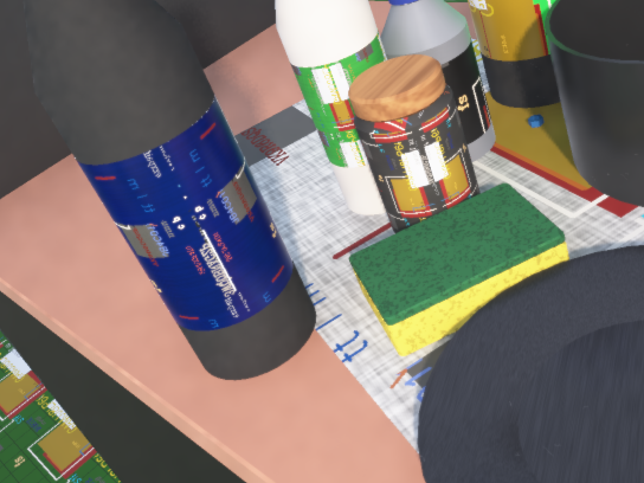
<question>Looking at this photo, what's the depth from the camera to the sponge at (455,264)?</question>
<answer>412 millimetres.</answer>
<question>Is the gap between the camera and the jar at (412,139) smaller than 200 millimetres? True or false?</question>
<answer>false</answer>
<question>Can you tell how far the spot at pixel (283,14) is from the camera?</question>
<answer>I'd say 468 millimetres.</answer>
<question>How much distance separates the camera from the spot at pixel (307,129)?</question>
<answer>It's about 683 millimetres away.</answer>
